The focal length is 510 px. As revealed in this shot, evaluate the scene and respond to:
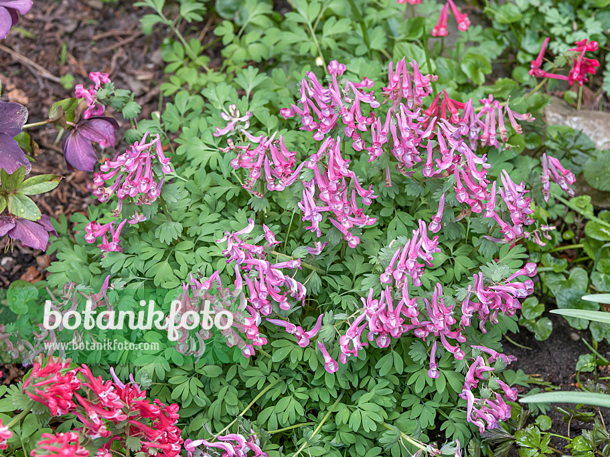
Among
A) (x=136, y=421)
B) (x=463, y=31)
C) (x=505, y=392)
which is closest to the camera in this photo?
(x=136, y=421)

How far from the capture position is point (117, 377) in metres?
1.84

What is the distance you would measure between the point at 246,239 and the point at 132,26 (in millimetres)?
2402

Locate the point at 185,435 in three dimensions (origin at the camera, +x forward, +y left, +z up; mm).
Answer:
(2058, 477, -830)

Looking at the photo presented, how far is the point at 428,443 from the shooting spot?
1.96 metres

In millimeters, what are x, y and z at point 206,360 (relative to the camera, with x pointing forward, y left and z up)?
(2016, 387, -522)

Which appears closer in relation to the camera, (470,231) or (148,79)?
(470,231)

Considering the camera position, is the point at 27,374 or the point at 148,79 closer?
the point at 27,374

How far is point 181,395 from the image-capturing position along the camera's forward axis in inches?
81.0

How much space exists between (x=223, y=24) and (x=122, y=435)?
2186mm

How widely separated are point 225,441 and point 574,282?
180 cm

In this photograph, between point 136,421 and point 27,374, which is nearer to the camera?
point 136,421

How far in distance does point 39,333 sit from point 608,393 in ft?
7.93

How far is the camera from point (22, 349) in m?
2.04

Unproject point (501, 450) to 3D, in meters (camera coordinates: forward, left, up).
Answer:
(1.98, -0.77, -0.87)

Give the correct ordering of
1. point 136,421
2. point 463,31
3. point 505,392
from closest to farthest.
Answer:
point 136,421 < point 505,392 < point 463,31

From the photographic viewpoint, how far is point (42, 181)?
83.2 inches

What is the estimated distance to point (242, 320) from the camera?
1.79m

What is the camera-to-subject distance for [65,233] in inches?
98.4

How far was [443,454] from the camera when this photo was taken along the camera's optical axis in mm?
1830

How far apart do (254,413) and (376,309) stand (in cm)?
78

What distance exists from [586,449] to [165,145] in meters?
2.25

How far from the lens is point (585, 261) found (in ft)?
8.93
